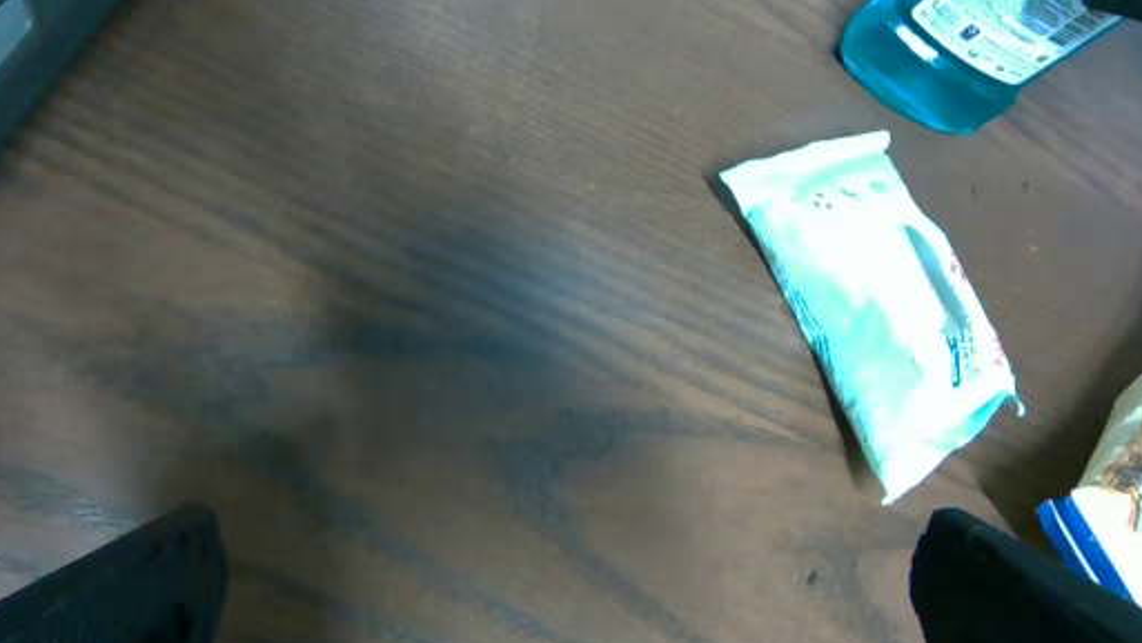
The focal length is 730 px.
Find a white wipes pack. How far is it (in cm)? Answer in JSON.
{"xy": [873, 281], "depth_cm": 23.8}
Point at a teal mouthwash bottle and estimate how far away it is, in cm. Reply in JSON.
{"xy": [956, 36], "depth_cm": 28.4}
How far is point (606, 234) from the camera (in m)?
0.241
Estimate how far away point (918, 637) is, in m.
0.237
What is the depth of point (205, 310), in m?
0.186
